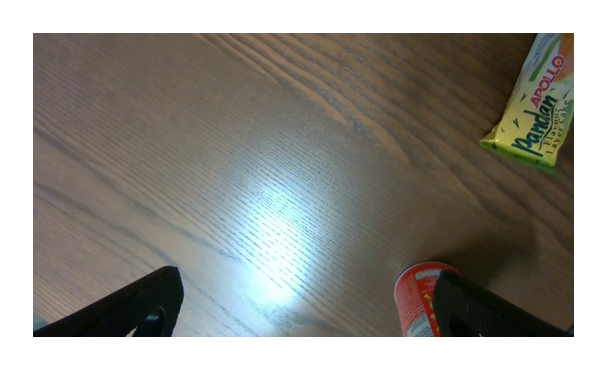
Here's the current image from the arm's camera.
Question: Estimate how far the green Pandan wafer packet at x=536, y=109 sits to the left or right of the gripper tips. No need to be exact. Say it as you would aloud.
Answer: Right by sixteen centimetres.

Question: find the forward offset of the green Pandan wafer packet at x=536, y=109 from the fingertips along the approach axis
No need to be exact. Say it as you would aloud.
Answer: Thirteen centimetres.

